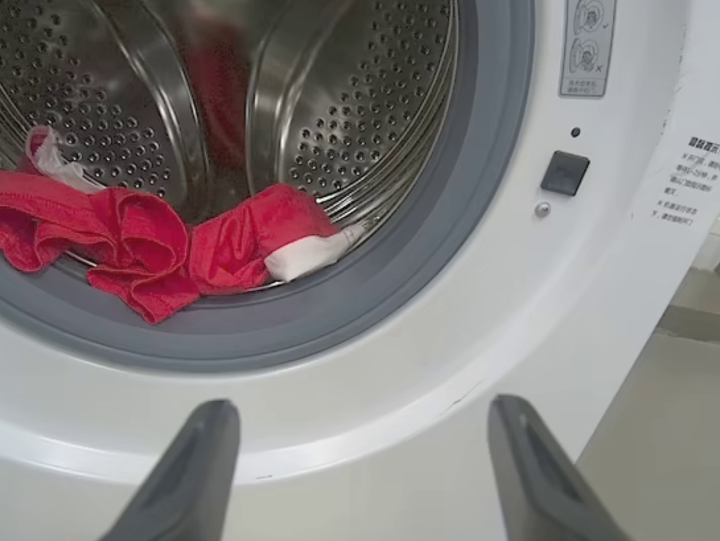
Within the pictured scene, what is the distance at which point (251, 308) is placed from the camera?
1.363 ft

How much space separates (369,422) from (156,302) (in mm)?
158

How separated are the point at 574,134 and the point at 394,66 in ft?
1.092

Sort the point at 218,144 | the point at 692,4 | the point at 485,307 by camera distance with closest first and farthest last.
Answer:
the point at 692,4 < the point at 485,307 < the point at 218,144

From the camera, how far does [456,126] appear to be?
358 mm

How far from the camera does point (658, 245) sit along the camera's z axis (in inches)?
14.78

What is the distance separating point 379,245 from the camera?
398 millimetres

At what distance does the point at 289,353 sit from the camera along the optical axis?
15.60 inches

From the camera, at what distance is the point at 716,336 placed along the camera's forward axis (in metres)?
1.466

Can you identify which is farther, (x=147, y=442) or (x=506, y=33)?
(x=147, y=442)

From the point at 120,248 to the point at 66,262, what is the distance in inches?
1.34

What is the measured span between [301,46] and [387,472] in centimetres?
41.3

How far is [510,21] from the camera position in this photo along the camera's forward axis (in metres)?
0.325

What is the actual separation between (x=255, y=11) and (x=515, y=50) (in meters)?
0.363

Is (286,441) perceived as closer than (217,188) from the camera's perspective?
Yes

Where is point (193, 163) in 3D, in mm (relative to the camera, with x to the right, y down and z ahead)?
(-170, -107, 684)

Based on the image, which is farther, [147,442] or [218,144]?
[218,144]

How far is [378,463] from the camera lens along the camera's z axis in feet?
1.380

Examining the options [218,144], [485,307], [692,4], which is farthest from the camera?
[218,144]

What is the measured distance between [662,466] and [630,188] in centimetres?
77.3

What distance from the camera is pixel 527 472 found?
0.272ft

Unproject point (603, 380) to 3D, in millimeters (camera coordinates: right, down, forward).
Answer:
(160, 73, 417)

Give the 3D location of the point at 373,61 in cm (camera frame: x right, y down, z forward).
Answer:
(1.3, -19.8, 65.3)
